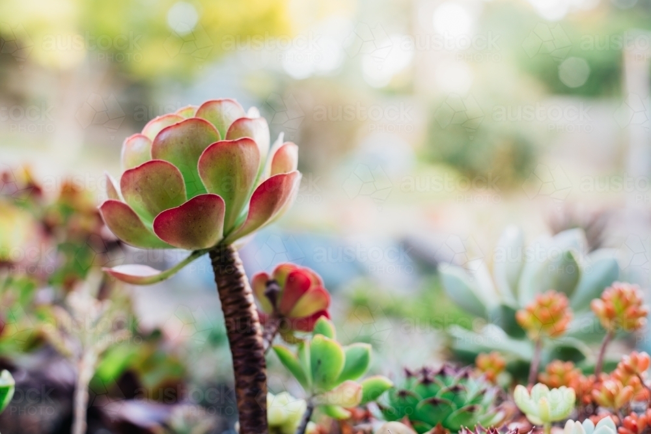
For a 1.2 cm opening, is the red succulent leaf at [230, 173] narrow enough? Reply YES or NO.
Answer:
NO
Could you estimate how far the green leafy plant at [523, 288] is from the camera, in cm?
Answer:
51.6
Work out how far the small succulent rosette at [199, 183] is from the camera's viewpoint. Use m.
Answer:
0.360
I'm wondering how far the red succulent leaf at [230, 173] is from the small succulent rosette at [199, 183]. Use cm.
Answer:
2.6
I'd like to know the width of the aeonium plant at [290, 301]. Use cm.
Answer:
4.5
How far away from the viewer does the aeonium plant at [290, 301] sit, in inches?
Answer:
15.3
